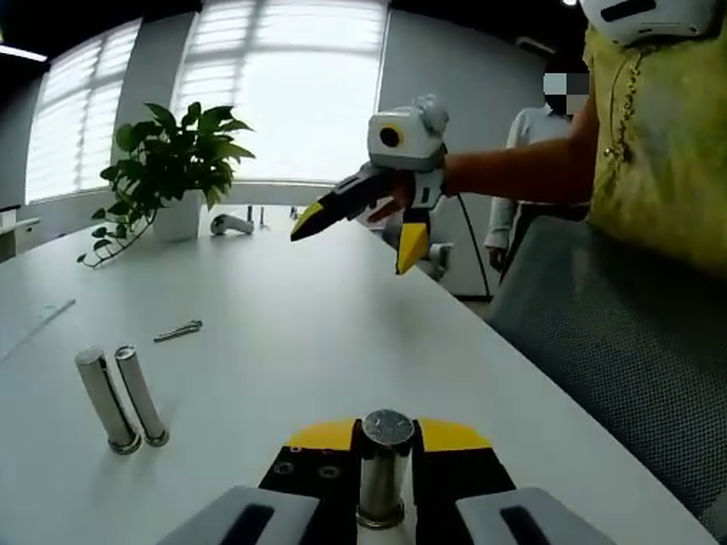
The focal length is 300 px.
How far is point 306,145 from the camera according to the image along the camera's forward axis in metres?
2.159

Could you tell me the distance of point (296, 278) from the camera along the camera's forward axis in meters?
0.458

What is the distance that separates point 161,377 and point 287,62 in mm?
2521

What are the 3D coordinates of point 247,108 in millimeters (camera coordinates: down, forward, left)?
(-1287, 2001, 923)

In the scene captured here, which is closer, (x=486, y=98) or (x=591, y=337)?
(x=591, y=337)

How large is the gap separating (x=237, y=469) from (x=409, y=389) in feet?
0.462

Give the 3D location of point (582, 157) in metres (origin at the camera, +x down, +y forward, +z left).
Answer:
(-0.164, 0.314, -0.297)

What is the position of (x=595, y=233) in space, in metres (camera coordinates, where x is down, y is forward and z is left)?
(-0.049, 0.269, -0.263)

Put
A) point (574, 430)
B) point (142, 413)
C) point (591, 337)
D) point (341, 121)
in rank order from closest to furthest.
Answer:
point (142, 413)
point (574, 430)
point (591, 337)
point (341, 121)

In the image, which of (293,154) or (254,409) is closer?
(254,409)

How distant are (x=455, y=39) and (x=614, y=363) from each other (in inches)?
112.89

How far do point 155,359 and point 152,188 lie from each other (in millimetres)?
507

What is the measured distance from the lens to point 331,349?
273 millimetres

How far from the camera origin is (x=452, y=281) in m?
2.603

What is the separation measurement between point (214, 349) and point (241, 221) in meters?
0.624

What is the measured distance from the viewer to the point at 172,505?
0.312 feet

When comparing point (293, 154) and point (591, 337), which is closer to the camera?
point (591, 337)

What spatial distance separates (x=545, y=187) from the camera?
0.344 metres

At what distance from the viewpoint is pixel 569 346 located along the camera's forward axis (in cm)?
25.4

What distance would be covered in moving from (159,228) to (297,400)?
0.642m

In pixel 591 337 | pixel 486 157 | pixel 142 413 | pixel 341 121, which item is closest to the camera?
pixel 142 413

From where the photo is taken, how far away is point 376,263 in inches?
23.82

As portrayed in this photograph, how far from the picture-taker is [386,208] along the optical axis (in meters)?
0.385
